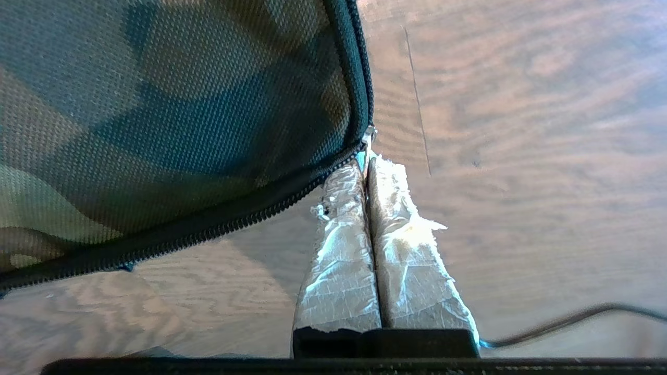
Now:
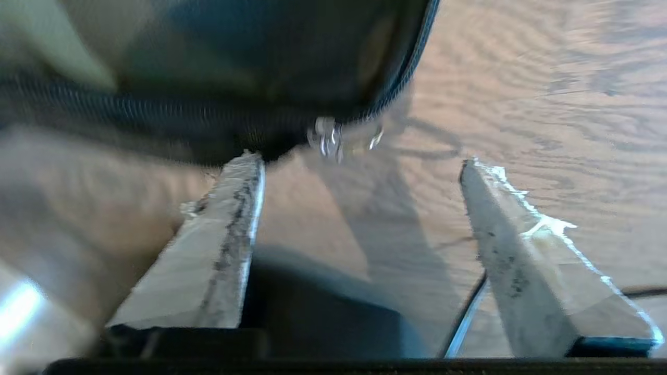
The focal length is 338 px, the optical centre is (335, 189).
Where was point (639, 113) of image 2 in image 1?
[506, 174]
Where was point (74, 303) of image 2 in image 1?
out of view
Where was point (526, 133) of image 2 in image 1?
[424, 206]
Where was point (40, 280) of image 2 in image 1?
out of view
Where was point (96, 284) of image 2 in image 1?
out of view
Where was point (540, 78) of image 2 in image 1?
[417, 163]
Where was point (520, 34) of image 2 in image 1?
[388, 134]
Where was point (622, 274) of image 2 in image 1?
[556, 305]
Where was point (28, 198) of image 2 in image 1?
out of view
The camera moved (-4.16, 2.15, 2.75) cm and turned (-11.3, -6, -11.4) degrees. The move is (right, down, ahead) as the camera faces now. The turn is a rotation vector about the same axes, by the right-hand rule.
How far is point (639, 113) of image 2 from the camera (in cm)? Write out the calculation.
Match in image 1: (506, 174)
Lens distortion: small
Without the rotation = (506, 174) rotated by (11.3, 6, 11.4) degrees = (563, 144)
Shift in x = 563 − 639 = -76 px
Pixels from centre = 563 − 335 = 228 px
Depth = (focal length × move right − pixels from centre × move ahead) / shift = (338 × (-4.16) − 228 × 2.75) / (-76) = (-1406.08 − 627) / (-76) = -2033.08 / (-76) = 26.8 cm
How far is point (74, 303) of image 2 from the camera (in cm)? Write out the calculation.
Match in image 1: out of view, so can't triangulate
Estimated depth ≈ 61.0 cm
